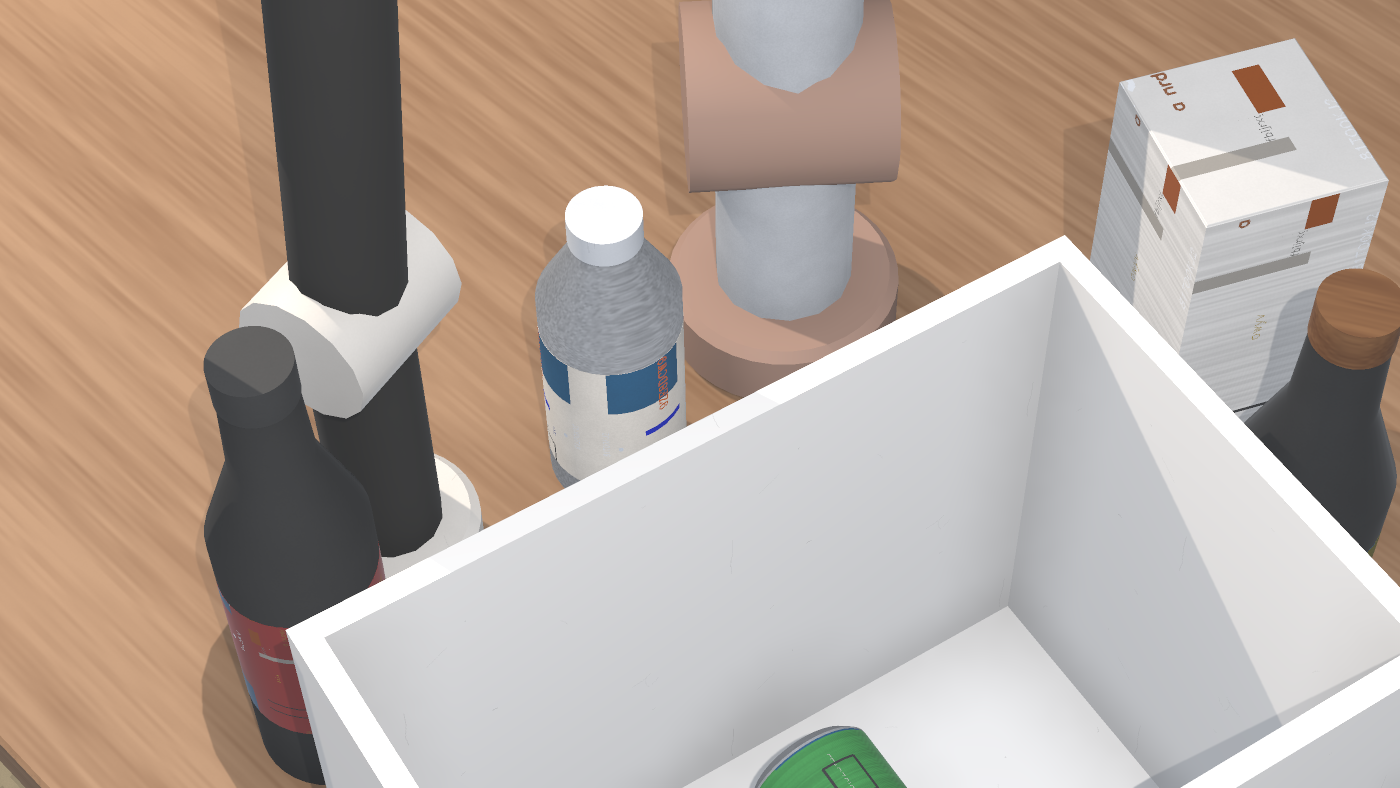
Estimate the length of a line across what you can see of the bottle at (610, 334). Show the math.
Physical size ≈ 5.7 cm
Endpoints: (539, 341), (683, 327)
Apparent size = √((683 - 539)² + (341 - 327)²) = 145 px
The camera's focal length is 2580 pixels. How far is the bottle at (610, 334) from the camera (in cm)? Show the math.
Distance from the camera = focal length · physical size / apparent size = 2580 · 5.7 / 145 = 101.4 cm
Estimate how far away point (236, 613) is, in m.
0.928
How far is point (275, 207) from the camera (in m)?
1.199
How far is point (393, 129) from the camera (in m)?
0.848
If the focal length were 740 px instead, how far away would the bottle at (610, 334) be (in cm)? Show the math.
Distance from the camera = focal length · physical size / apparent size = 740 · 5.7 / 145 = 29.1 cm
